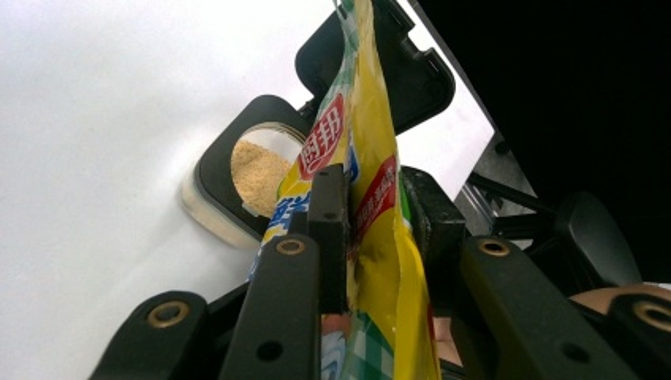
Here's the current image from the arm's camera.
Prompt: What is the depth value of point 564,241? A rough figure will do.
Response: Somewhere near 36 cm.

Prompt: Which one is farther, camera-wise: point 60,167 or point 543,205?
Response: That's point 543,205.

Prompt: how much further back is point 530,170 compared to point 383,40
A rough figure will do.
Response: 120 cm, approximately.

